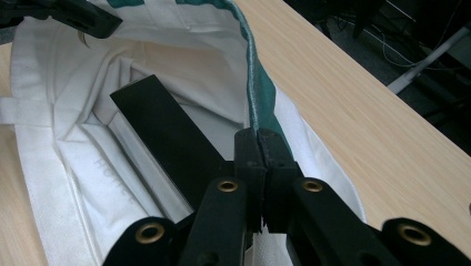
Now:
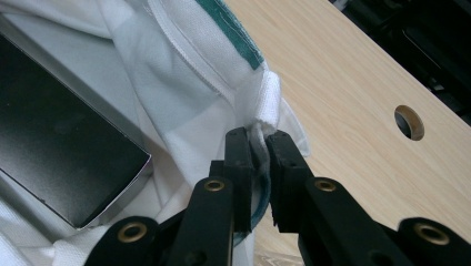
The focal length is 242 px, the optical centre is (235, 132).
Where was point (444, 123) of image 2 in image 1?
out of view
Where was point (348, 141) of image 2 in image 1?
hidden
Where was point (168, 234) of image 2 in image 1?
on the gripper
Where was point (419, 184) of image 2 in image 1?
out of view
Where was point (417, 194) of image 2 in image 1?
out of view
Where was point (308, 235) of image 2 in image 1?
on the gripper
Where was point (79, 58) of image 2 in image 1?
[218, 136]
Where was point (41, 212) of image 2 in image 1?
hidden
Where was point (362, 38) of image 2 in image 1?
[431, 132]
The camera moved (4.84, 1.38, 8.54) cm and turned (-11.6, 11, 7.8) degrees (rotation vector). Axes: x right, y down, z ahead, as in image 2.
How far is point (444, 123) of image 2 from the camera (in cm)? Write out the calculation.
Match in image 1: out of view, so can't triangulate
Estimated depth ≈ 32.9 cm
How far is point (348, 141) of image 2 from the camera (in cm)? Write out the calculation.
Match in image 1: hidden, so can't triangulate
Estimated depth ≈ 26.1 cm
